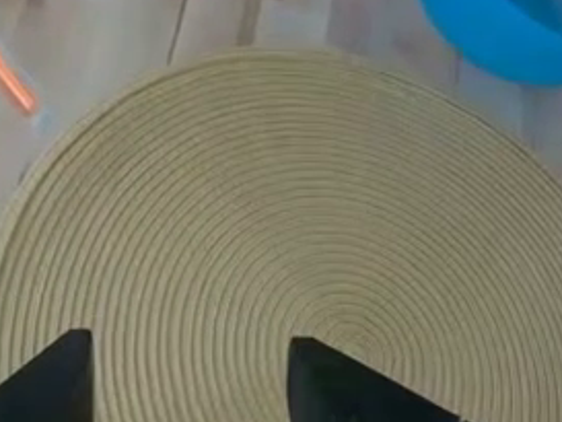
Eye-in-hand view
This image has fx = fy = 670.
Which is nearer to the camera, would you say: the spot at (546, 346) or the spot at (33, 163)? spot at (33, 163)
Which is nearer to the camera, would you say: the spot at (464, 42) or the spot at (418, 334)? spot at (418, 334)
At what distance from the camera does the spot at (23, 75) appear? Give it in millimeters. Digits only. 333
What's the depth of the spot at (138, 188) in this frame? Give it in millimeters. Digits only. 329
Is distance camera to the spot at (136, 73) smaller than 800 mm? Write 1 for yes and 0 for no. 1
